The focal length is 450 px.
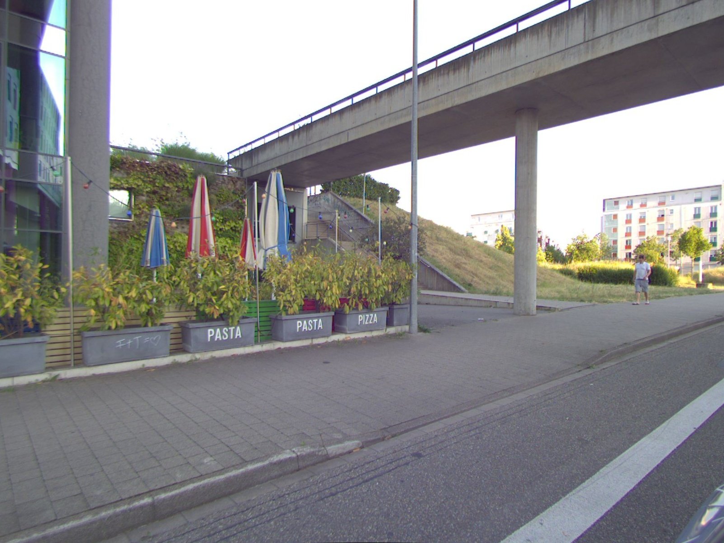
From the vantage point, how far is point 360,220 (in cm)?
2540

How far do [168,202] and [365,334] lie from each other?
46.9 feet

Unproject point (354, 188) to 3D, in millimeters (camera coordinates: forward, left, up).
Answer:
(28821, 498, 5141)

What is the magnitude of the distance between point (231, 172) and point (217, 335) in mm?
18005

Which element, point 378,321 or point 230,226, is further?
point 230,226

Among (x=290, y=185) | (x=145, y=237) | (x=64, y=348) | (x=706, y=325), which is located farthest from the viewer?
(x=290, y=185)

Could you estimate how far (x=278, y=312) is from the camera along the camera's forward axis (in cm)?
752

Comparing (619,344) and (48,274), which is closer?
(48,274)

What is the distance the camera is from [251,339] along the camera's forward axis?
691cm

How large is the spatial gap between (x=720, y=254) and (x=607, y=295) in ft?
232

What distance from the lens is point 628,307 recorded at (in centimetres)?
1375

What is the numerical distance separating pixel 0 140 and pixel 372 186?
828 inches

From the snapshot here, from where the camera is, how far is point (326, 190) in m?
28.4

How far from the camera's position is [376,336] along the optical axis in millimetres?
8354

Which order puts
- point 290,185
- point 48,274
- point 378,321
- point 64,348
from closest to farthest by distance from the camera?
1. point 48,274
2. point 64,348
3. point 378,321
4. point 290,185

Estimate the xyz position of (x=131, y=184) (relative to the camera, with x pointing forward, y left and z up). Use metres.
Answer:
(18.28, 9.29, 3.37)

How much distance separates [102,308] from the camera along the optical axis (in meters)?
5.70

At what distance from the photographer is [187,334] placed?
655cm

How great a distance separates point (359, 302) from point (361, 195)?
21506 millimetres

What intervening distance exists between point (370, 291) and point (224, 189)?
1435cm

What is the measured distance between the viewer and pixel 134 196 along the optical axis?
732 inches

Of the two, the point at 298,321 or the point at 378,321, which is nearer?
the point at 298,321

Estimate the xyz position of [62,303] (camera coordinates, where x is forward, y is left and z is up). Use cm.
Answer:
(548, 360, -37)
